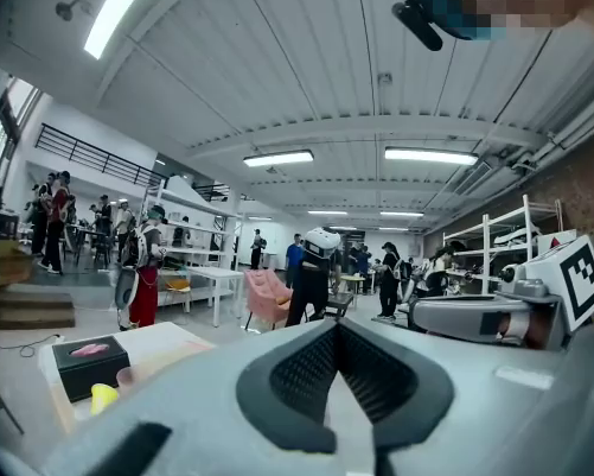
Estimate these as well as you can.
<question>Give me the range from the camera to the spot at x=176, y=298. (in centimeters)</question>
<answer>261.3 cm</answer>
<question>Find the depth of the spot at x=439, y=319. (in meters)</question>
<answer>0.131 m</answer>
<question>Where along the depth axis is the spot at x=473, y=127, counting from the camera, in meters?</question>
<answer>1.249 m</answer>
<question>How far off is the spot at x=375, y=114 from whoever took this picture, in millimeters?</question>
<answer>1749 mm</answer>
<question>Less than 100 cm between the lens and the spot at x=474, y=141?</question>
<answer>nope</answer>
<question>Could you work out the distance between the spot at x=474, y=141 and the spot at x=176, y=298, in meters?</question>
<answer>5.035 m</answer>
